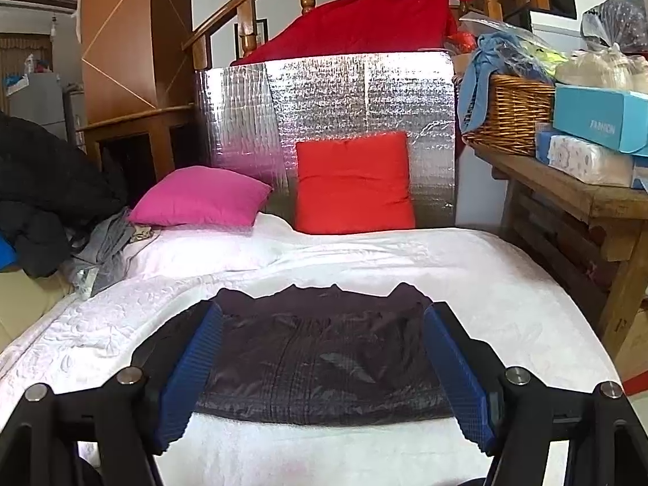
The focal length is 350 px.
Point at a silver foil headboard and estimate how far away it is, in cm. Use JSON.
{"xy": [257, 111], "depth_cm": 129.0}
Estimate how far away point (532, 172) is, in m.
0.714
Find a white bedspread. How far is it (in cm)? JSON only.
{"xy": [318, 478], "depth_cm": 33.3}
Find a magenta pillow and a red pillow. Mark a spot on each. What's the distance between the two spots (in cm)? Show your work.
Magenta pillow: pixel (194, 196), depth ≈ 94.7 cm
Red pillow: pixel (352, 182), depth ≈ 118.3 cm
Difference in the image plane ≈ 46.9 cm
Depth difference = 118.3 - 94.7 = 23.6 cm
Distance = √(difference in the image plane² + depth difference²) = √(46.9² + 23.6²) = 52.5 cm
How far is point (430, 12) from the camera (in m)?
1.067
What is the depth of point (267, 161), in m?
1.352
